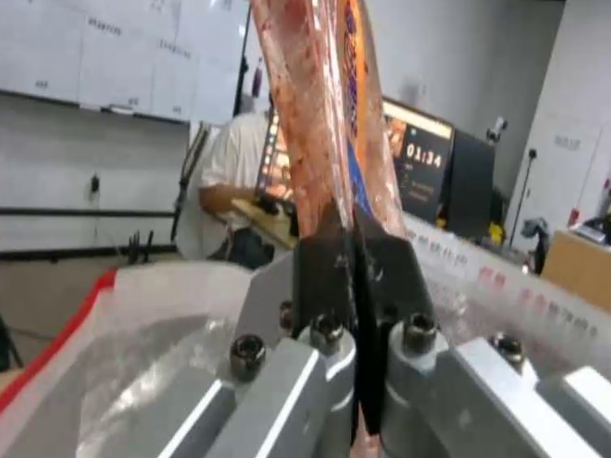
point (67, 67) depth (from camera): 2.2 m.
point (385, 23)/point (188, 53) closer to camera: Point (188, 53).
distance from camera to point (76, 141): 2.5 m.
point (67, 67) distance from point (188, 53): 0.7 m.
